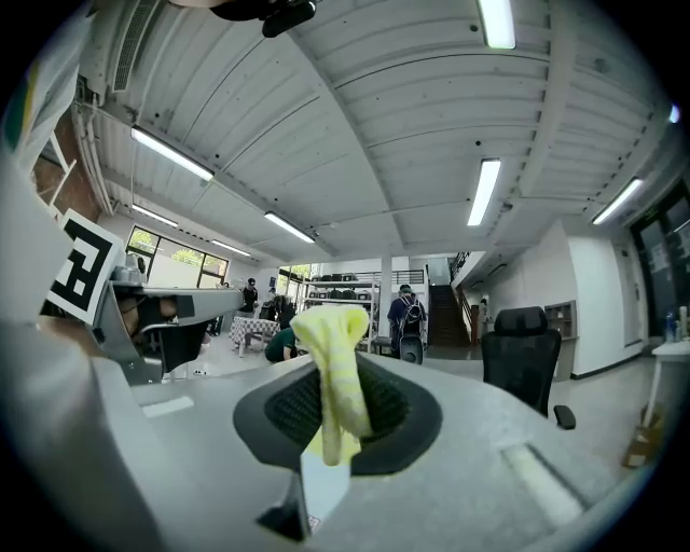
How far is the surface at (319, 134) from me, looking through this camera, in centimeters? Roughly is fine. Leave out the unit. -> 142
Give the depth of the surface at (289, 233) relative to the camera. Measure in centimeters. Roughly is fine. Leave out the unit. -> 367
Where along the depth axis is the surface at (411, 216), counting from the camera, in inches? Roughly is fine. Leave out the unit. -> 104
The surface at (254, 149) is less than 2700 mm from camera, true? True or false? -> True
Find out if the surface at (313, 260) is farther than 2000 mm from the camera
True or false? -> True
